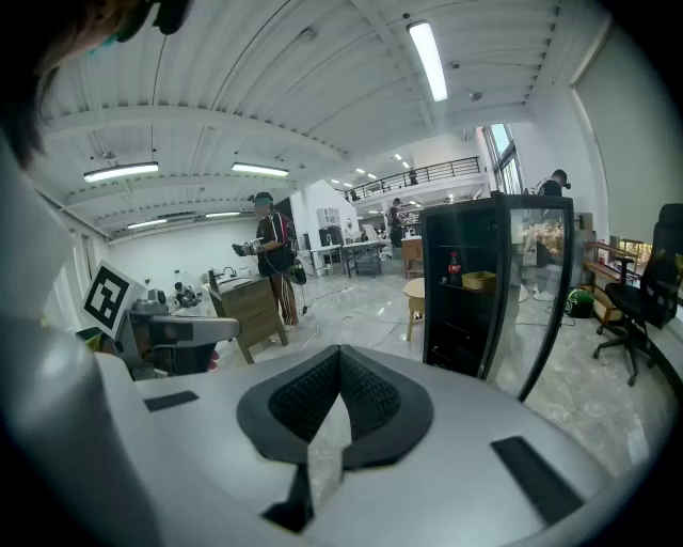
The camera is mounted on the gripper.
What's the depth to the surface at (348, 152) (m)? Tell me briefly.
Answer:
3.1 m from the camera.
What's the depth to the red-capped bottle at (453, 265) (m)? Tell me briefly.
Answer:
0.7 m from the camera.
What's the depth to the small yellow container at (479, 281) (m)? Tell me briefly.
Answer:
0.6 m from the camera.
